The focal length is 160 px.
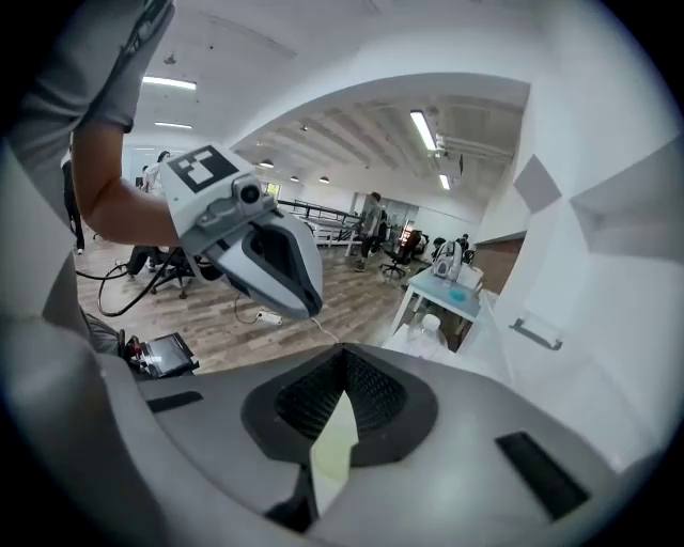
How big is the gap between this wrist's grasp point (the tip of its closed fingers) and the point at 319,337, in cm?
142.6

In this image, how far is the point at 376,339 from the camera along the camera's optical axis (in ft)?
5.084

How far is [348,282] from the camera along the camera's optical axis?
2.671 meters

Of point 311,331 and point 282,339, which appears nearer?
point 282,339

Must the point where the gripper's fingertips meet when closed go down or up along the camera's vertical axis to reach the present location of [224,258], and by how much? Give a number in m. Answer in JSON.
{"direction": "up", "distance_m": 0.061}

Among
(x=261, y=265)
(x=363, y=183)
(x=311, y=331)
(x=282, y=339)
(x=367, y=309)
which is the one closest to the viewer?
(x=261, y=265)

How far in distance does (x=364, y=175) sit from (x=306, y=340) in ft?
17.819

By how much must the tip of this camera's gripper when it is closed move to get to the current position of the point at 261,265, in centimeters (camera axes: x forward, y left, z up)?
(1.1, 5.7, 5.5)

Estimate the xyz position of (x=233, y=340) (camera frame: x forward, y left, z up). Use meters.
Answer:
(1.076, 0.869, -0.569)

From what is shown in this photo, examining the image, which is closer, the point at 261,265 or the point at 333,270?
the point at 261,265

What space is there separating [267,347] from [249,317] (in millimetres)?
390

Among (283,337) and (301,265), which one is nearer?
(301,265)

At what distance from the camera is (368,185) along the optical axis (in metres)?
5.114

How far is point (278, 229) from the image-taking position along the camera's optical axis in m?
0.145

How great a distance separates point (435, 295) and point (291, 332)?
1229 millimetres

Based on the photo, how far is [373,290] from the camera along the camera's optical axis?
103.41 inches

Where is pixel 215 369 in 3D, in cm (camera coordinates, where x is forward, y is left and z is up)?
(81.2, 85.7, -67.5)

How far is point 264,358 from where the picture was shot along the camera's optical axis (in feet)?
3.405

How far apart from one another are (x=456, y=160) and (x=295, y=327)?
397.8cm

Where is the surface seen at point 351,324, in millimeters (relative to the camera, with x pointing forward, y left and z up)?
(1690, -81, -603)

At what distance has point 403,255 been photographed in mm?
3415

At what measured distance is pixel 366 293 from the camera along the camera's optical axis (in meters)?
2.469

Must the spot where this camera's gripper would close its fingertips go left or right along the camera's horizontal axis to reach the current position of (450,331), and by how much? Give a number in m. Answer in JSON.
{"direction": "right", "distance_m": 1.532}

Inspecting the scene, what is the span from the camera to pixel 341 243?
4.808 metres

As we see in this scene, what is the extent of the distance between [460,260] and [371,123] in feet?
12.230

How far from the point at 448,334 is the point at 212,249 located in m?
2.568

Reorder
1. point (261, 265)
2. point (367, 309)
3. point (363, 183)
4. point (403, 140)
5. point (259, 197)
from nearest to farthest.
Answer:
point (261, 265) < point (259, 197) < point (367, 309) < point (403, 140) < point (363, 183)
